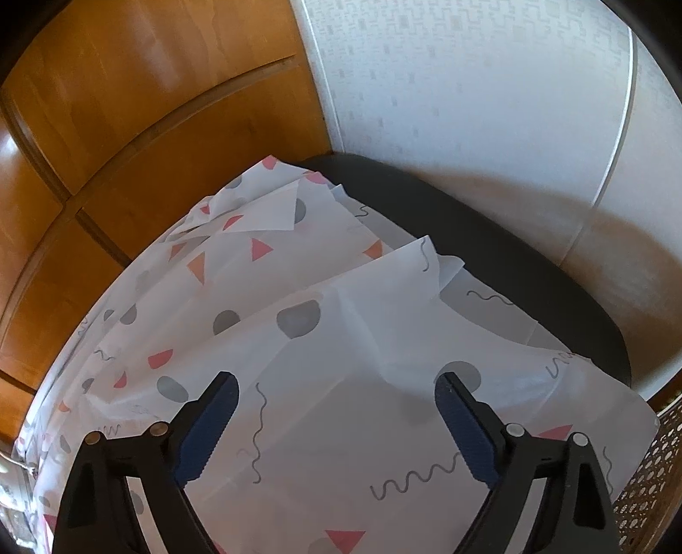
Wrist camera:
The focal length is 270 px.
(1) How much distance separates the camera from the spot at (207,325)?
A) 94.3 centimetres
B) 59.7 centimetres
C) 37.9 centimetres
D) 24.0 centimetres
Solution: D) 24.0 centimetres
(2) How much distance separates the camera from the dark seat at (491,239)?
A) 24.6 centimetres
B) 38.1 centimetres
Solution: A) 24.6 centimetres
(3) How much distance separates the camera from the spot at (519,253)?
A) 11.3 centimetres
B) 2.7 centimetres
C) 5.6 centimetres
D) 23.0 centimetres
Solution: D) 23.0 centimetres
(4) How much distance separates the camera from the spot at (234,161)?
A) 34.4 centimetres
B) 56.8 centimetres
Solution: A) 34.4 centimetres
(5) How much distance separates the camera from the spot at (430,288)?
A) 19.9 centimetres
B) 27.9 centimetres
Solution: A) 19.9 centimetres
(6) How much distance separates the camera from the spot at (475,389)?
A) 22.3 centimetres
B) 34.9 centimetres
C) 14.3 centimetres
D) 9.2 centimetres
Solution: C) 14.3 centimetres
